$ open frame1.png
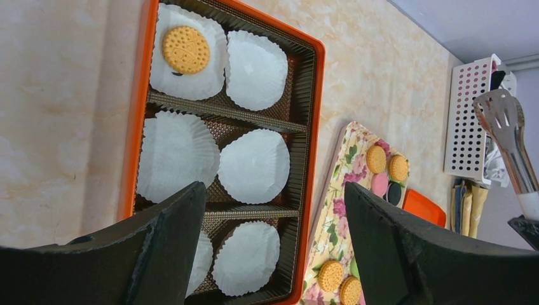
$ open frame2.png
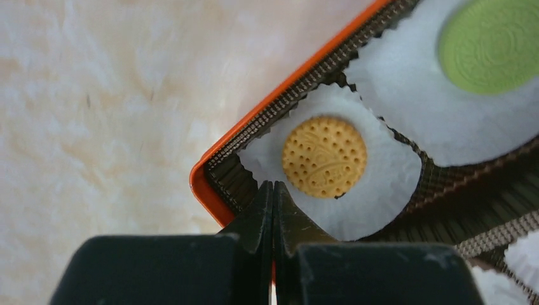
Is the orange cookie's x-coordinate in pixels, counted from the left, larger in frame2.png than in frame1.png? Yes.
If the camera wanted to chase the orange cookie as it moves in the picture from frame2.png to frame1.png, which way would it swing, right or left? Left.
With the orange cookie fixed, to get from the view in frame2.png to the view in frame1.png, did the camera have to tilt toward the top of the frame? No.
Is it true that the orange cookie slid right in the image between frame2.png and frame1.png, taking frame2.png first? No.
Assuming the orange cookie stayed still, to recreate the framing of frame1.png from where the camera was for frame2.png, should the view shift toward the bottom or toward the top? Toward the bottom.
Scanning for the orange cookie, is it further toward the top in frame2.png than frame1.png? No.
